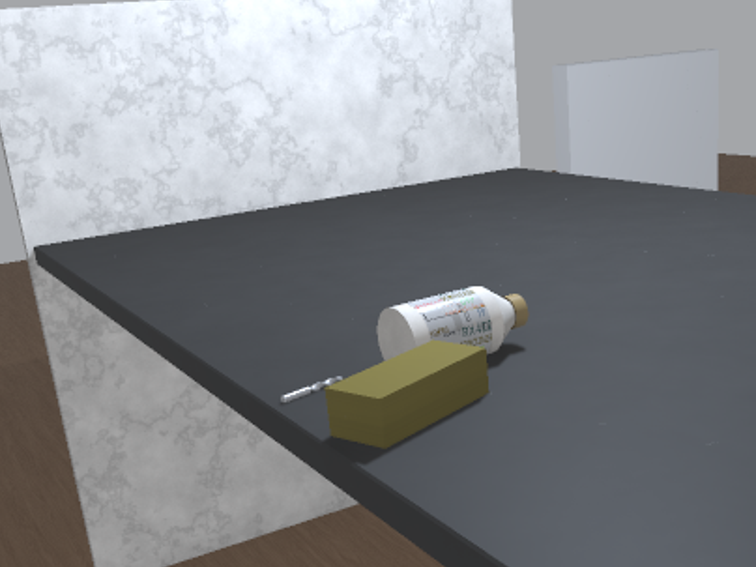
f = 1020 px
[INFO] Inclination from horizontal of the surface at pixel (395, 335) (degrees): 90
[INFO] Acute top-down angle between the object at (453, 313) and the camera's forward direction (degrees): 60
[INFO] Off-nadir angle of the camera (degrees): 77
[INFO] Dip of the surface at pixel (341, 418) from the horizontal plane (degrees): 90
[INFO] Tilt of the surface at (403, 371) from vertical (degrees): 90
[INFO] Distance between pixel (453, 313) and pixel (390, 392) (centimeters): 15
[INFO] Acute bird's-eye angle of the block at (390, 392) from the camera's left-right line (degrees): 49
